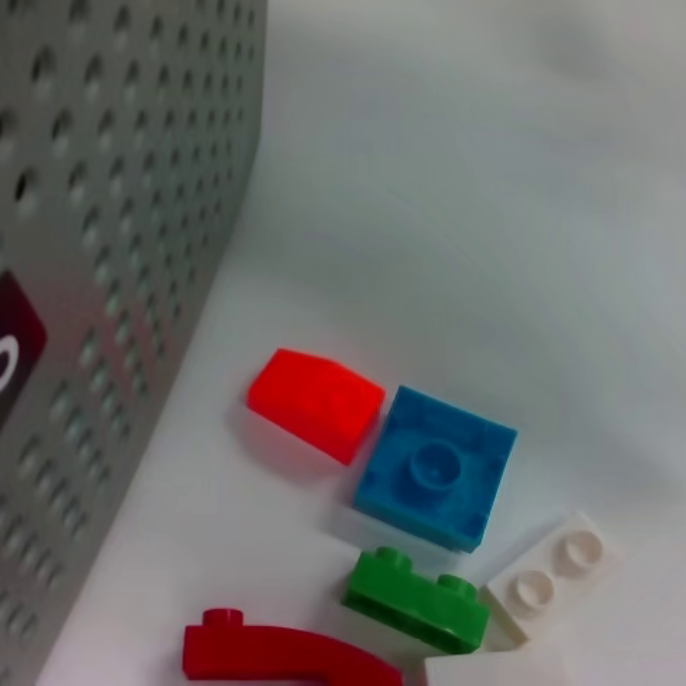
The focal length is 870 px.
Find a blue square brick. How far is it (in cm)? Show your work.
Pixel: (438, 463)
Endpoints: (411, 533), (461, 410)
Apparent size = sqrt((461 - 411)^2 + (533 - 410)^2) = 133 px
True size: about 3.3 cm
Distance = focal length * true size / apparent size = 870 * 3.3 / 133 = 21.6 cm
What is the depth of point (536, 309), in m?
0.248
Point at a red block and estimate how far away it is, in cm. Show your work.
Pixel: (307, 393)
Endpoints: (295, 434), (335, 364)
Apparent size = sqrt((335 - 295)^2 + (434 - 364)^2) = 81 px
True size: about 2.1 cm
Distance = focal length * true size / apparent size = 870 * 2.1 / 81 = 22.6 cm
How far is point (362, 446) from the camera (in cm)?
22.6
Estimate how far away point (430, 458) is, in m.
0.216
